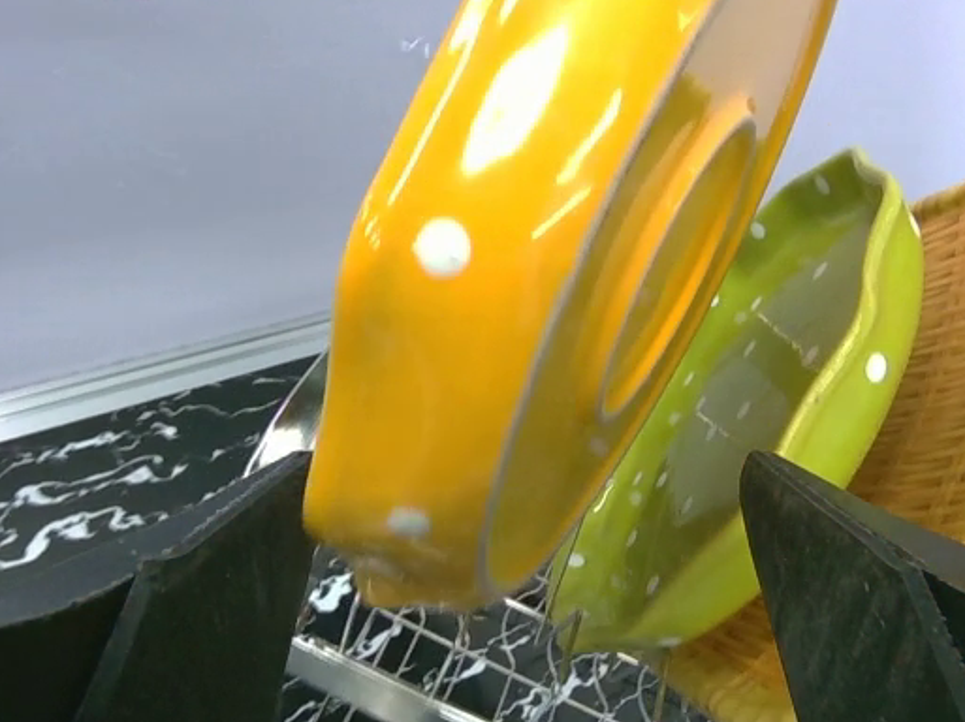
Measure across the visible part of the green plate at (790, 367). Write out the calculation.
Physical size ≈ 14.5 cm
Opposite edges: (626, 649), (898, 187)
Size in pixels = √((898 - 626)² + (649 - 187)²) = 536 px
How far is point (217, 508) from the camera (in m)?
0.11
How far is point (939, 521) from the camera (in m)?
0.18
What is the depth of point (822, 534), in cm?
10.7
